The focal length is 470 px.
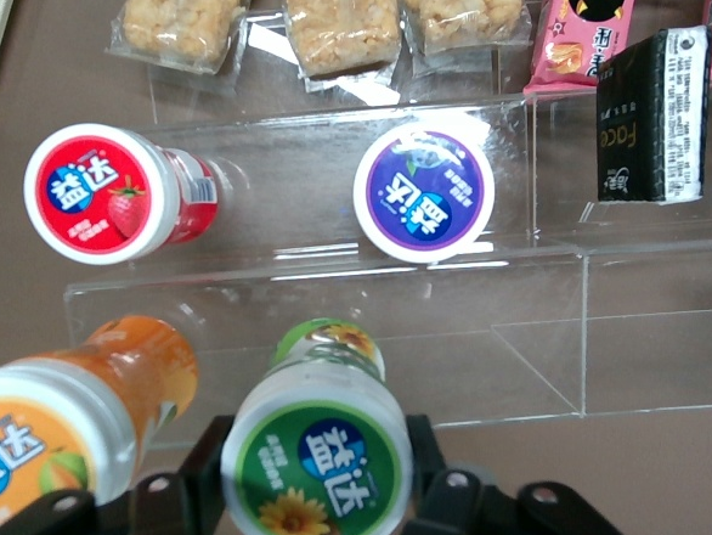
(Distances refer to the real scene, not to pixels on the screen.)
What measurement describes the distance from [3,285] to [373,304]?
31.6 centimetres

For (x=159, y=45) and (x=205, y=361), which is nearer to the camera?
(x=205, y=361)

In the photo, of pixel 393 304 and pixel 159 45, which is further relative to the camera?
pixel 159 45

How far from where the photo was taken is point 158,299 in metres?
0.21

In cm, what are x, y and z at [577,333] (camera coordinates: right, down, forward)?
(10.0, 3.0, 21.0)

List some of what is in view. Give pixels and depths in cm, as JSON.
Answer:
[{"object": "orange bottle", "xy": [57, 440], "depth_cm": 12.5}, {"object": "green gum", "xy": [317, 473], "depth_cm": 12.5}]

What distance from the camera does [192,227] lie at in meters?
0.23

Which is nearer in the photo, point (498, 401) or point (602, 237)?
point (498, 401)

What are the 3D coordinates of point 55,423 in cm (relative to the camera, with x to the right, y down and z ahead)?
(-8.2, 4.2, 12.5)

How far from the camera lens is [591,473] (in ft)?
1.23

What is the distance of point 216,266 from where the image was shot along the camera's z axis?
1.160 ft

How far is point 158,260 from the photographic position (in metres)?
0.35

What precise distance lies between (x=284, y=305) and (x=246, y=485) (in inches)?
3.67

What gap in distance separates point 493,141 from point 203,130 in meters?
0.21

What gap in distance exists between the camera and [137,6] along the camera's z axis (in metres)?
0.28

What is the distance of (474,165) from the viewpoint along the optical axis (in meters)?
0.18

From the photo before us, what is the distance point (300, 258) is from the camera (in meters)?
0.35

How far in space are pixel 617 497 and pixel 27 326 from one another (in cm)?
49.1
